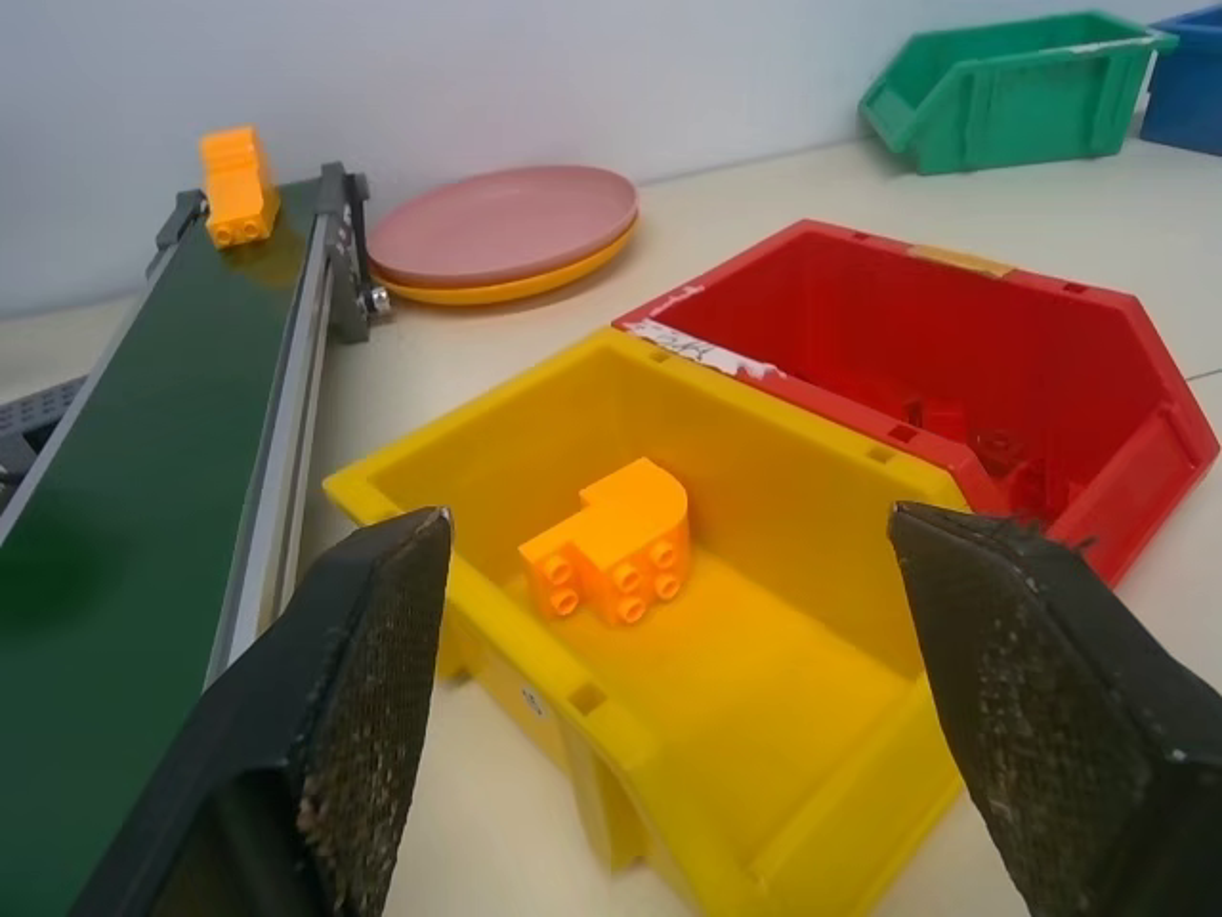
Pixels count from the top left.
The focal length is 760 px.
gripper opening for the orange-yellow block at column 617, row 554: 2.5 inches.
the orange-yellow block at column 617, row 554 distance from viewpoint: 10.3 inches.
